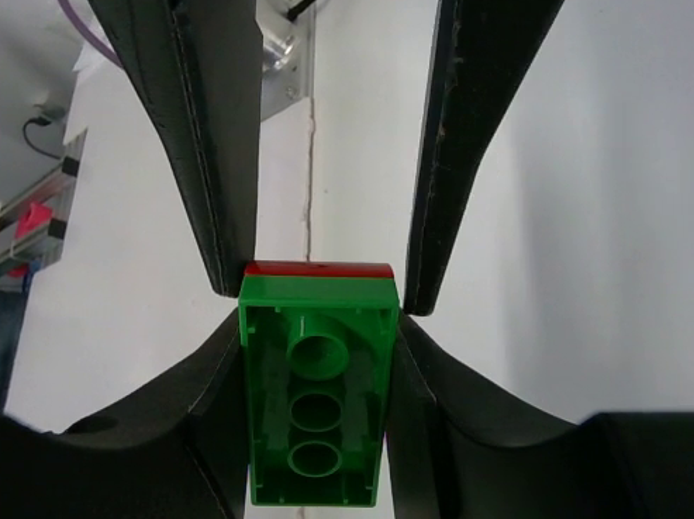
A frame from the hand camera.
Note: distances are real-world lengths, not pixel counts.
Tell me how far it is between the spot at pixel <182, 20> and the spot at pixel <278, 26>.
502 mm.

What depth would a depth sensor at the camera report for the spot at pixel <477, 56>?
82 mm.

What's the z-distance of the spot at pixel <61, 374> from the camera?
695 mm.

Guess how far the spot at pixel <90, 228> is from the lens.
764 mm.

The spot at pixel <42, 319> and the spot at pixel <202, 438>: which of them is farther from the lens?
The spot at pixel <42, 319>.

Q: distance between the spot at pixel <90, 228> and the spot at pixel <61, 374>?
203 mm.

